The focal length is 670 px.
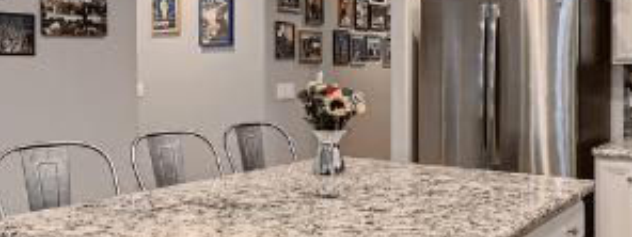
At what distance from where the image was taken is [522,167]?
337 centimetres

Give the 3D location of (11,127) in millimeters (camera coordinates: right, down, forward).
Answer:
(-1524, 38, 3379)

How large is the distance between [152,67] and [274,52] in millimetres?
1150

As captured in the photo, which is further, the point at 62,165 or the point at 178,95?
the point at 178,95

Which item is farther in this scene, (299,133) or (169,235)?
(299,133)

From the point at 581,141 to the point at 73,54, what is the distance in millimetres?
2691

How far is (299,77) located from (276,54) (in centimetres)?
34

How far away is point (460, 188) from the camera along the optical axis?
6.88 ft

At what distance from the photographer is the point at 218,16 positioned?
16.1 ft

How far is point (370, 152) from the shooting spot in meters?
6.10

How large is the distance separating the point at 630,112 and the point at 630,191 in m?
0.71

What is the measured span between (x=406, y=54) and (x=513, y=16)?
72 cm

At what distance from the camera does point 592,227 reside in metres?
3.40

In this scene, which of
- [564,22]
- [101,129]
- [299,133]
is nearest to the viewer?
[564,22]

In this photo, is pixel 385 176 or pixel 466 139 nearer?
pixel 385 176

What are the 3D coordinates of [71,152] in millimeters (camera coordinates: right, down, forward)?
(-1340, 182, 3706)

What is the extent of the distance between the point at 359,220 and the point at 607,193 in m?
2.05

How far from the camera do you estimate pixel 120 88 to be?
3.91 metres

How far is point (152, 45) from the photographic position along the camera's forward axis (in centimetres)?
532

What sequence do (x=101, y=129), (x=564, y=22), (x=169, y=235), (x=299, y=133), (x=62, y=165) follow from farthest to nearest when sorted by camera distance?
(x=299, y=133) > (x=101, y=129) > (x=564, y=22) > (x=62, y=165) > (x=169, y=235)

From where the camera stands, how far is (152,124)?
5.31m

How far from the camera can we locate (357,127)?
237 inches

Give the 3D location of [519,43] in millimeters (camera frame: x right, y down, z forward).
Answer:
(1032, -380, 3340)
